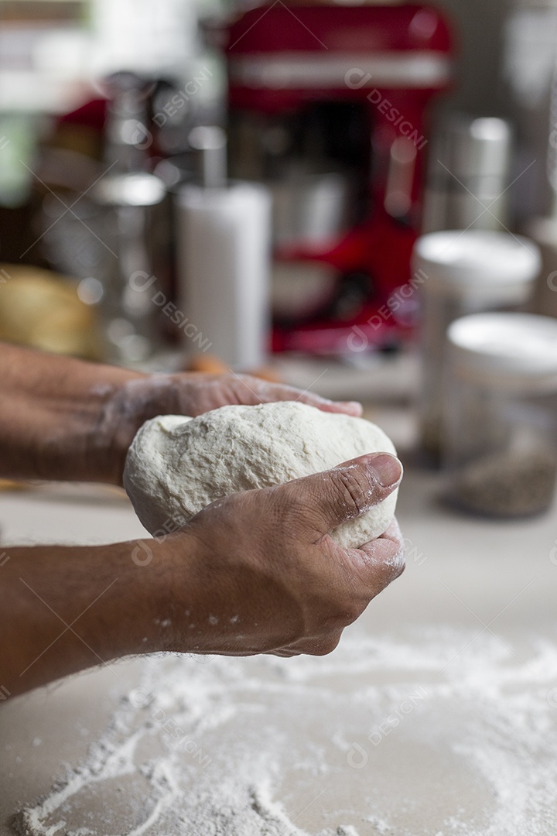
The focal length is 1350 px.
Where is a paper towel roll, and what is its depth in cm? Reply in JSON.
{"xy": [225, 268], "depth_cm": 143.0}
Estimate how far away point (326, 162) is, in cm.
151.4
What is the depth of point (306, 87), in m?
1.43
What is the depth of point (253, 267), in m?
1.44
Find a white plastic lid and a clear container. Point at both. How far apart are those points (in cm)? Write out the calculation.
White plastic lid: pixel (477, 264), depth ≈ 125.5 cm
Clear container: pixel (459, 295), depth ≈ 127.2 cm
Gap in the image plane ≈ 3.1 cm
Depth gap = 127.2 - 125.5 = 1.7 cm
Distance = √(gap in the image plane² + depth gap²) = √(3.1² + 1.7²) = 3.5 cm
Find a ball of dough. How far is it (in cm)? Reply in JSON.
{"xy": [246, 461], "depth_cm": 87.6}
